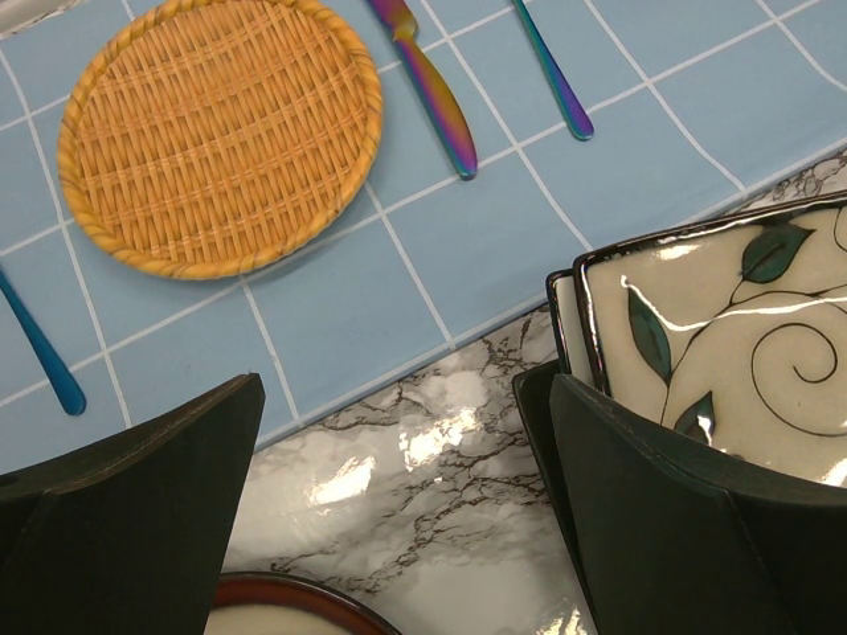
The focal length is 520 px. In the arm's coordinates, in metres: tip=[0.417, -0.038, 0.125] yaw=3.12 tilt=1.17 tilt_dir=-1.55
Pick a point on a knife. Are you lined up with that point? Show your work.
Knife: at (421, 65)
Where the gripper would land if it went straight down: (435, 426)
Error right in the image: about -0.005 m
Error up in the image: about 0.201 m
Image right, in the arm's axes = (cos(yaw), sin(yaw)) = (cos(3.12), sin(3.12)) = (-1.000, 0.022)
Image up, in the arm's axes = (-sin(yaw), cos(yaw)) = (-0.022, -1.000)
Move = error right * image right + error up * image up = -0.005 * (-1.000, 0.022) + 0.201 * (-0.022, -1.000) = (0.001, -0.201) m
Target = tip + move = (0.417, -0.038) + (0.001, -0.201) = (0.418, -0.239) m
Distance to move = sqrt(0.001^2 + (-0.201)^2) = 0.201 m
Lined up (within 0.02 m)? 0.201 >= 0.02, so no
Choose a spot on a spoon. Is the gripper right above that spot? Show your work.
Spoon: at (66, 386)
Where the gripper would land if it went straight down: (435, 426)
Error right in the image: about -0.193 m
Error up in the image: about 0.022 m
Image right, in the arm's axes = (cos(yaw), sin(yaw)) = (cos(3.12), sin(3.12)) = (-1.000, 0.022)
Image up, in the arm's axes = (-sin(yaw), cos(yaw)) = (-0.022, -1.000)
Move = error right * image right + error up * image up = -0.193 * (-1.000, 0.022) + 0.022 * (-0.022, -1.000) = (0.193, -0.026) m
Target = tip + move = (0.417, -0.038) + (0.193, -0.026) = (0.610, -0.064) m
Distance to move = sqrt(0.193^2 + (-0.026)^2) = 0.195 m
Lined up (within 0.02 m)? 0.195 >= 0.02, so no
